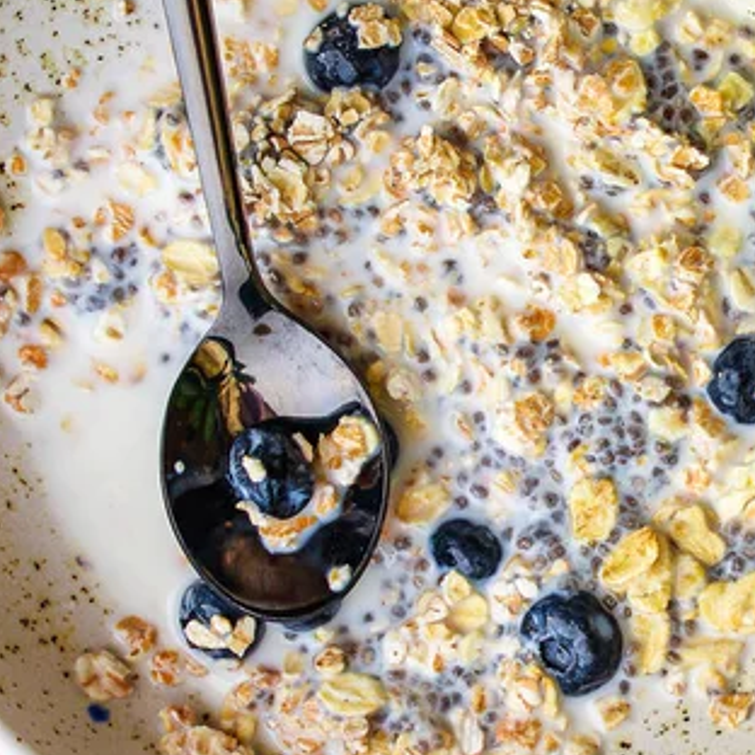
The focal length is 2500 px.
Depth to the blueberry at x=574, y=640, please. 34.9 cm from the camera.
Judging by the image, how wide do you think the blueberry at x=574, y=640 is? Maybe 1.5 cm.
